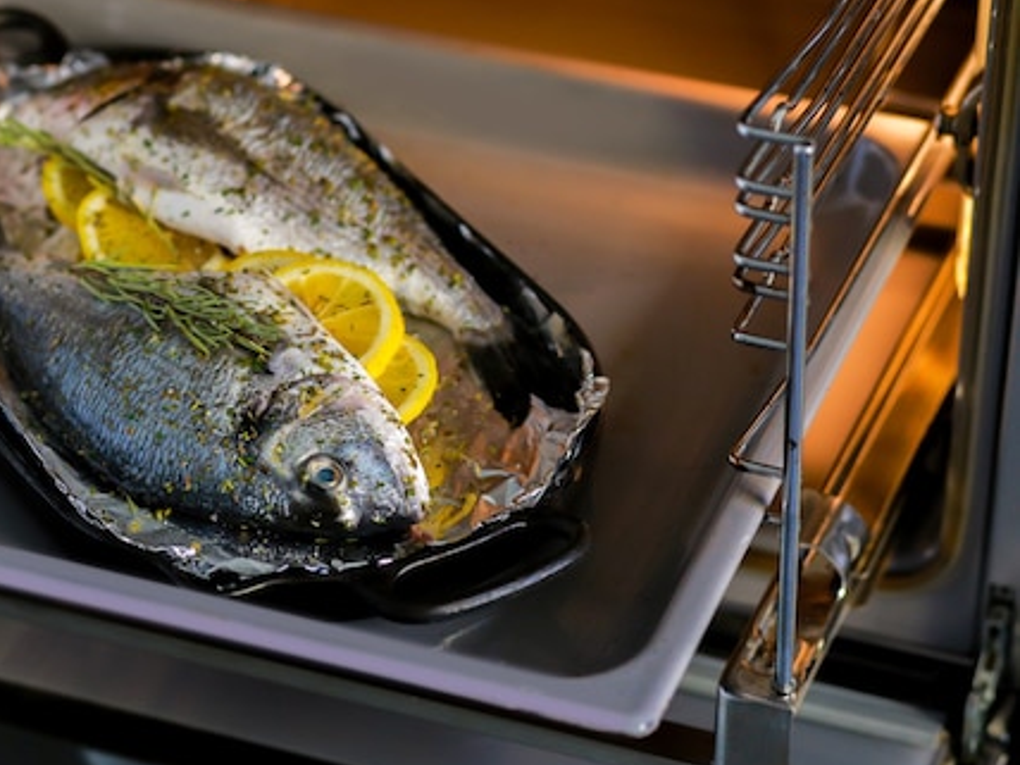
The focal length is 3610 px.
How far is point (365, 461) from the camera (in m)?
1.39
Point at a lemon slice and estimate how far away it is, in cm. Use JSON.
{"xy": [134, 234], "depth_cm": 157.5}
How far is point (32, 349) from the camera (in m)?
1.50
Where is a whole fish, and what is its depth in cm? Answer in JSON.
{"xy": [253, 172], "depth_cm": 157.5}
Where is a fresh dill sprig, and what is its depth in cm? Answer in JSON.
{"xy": [182, 306], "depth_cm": 147.0}
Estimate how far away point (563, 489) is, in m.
1.43
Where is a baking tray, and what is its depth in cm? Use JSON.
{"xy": [191, 546], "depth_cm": 140.0}
